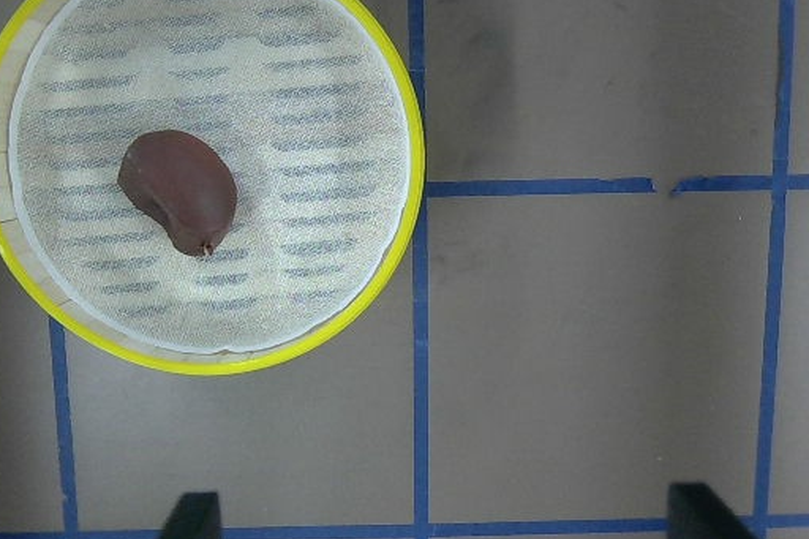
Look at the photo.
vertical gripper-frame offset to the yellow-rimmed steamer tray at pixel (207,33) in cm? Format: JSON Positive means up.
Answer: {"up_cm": 14.2}
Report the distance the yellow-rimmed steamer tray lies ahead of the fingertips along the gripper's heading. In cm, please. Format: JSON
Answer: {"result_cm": 24.1}
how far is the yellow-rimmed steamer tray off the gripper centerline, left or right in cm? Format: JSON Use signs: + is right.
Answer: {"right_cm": -10.6}
